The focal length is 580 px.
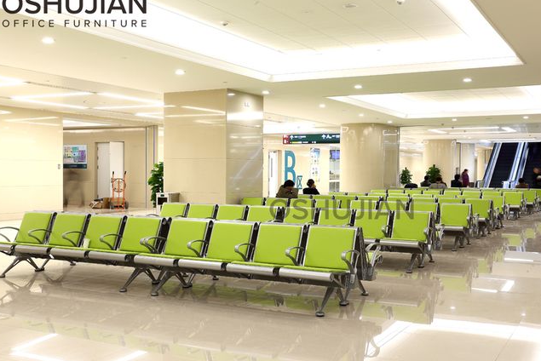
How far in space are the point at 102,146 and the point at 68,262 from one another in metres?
16.4

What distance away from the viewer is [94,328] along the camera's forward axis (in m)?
4.98

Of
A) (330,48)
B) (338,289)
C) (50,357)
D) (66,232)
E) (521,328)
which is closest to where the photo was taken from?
(50,357)

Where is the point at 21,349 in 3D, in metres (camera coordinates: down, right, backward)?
(1.29, -1.90, -4.35)

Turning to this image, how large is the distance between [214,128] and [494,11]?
7.01 meters

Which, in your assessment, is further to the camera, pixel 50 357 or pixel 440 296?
pixel 440 296

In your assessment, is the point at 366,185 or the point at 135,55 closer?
the point at 135,55

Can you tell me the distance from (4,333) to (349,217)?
519 centimetres

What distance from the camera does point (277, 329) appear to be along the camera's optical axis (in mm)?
4997

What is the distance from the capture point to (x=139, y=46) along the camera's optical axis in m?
8.53

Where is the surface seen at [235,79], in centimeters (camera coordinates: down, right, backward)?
(-199, -69, -1140)

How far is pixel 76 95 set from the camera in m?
14.8

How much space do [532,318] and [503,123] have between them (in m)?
16.7

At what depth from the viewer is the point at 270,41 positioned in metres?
10.2

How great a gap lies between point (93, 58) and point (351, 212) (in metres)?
4.88

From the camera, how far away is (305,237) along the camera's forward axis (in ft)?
20.2

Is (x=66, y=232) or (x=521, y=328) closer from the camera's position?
(x=521, y=328)

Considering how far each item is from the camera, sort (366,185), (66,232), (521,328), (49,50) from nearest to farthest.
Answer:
(521,328) → (66,232) → (49,50) → (366,185)

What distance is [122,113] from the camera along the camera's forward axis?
1926 cm

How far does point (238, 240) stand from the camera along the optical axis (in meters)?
6.38

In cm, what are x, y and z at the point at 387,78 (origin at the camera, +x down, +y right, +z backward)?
(-199, 228, -1134)

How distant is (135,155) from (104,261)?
55.3 feet

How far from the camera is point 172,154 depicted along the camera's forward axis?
13.1 metres
